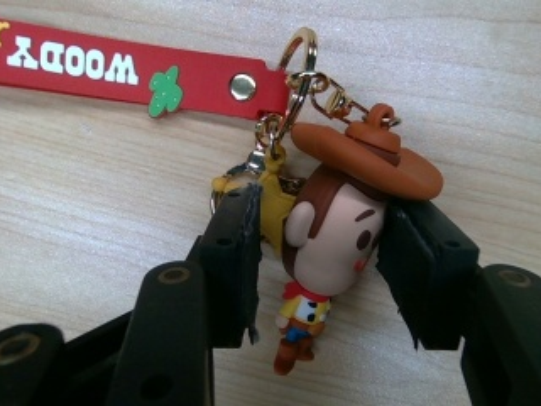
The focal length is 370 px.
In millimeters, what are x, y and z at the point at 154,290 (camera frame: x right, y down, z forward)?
(-20, 15, 65)

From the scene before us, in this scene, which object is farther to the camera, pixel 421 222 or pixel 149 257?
pixel 149 257

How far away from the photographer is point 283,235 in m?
0.086

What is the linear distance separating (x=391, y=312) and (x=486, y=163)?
54 millimetres

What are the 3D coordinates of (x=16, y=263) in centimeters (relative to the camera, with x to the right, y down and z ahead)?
(-7.8, 1.9, 11.7)

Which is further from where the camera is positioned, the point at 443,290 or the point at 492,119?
the point at 492,119

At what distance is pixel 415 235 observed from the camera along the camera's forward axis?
0.239 feet

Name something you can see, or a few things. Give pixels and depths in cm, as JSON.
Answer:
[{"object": "cowboy-figure keychain", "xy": [330, 246], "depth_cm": 7.7}]

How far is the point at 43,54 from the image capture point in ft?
0.332

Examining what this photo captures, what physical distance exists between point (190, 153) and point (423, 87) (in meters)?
0.073

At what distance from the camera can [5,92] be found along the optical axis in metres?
0.113

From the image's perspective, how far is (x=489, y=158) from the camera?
108mm

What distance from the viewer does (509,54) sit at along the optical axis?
105 millimetres

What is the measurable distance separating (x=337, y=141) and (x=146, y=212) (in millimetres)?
67

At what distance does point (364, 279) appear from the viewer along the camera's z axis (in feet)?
0.369

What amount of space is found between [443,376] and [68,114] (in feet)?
0.465

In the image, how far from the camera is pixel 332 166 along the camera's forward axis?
0.078 m
